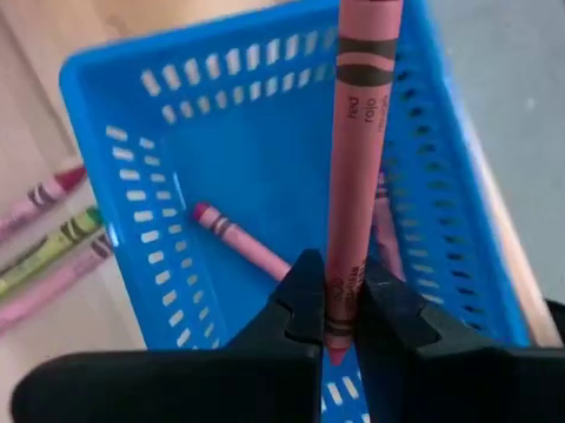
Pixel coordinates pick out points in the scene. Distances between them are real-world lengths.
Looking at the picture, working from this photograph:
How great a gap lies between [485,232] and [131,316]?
0.14 m

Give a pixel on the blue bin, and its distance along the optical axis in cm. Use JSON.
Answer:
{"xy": [172, 141], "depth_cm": 16.4}

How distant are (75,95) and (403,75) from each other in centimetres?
10.7

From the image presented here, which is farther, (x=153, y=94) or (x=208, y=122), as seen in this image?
(x=208, y=122)

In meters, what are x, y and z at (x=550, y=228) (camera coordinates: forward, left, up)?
(1.088, -0.806, -0.052)

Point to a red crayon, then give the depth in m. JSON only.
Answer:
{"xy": [354, 141], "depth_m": 0.066}

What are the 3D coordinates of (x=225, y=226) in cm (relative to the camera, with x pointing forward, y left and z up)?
(15.7, 2.3, -0.6)

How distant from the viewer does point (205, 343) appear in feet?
0.48

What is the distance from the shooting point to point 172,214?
0.15 meters

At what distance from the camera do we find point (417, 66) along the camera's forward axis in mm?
127

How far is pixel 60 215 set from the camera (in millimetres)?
163

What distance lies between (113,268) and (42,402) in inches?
5.44

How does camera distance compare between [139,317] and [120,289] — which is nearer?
[139,317]

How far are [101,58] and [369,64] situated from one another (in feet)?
0.27

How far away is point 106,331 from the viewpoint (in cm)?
16.5

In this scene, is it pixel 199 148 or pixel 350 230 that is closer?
pixel 350 230

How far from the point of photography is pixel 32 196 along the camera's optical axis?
0.513 feet

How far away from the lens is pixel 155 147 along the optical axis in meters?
0.16

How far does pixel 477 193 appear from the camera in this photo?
0.397 feet
